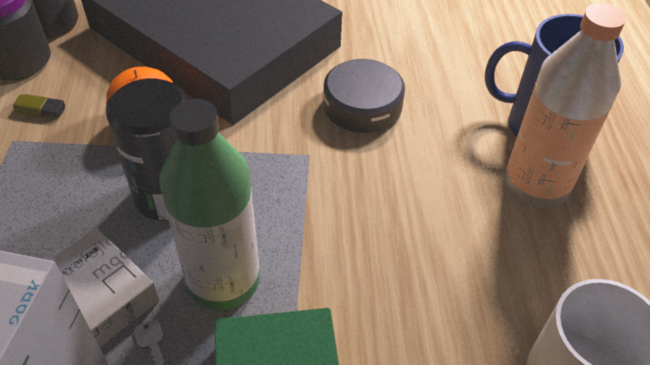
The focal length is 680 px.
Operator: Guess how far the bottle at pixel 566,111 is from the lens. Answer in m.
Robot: around 0.548 meters
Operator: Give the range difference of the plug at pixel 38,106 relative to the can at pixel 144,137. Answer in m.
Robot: around 0.165 meters
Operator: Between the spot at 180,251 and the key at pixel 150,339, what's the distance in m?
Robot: around 0.083 meters
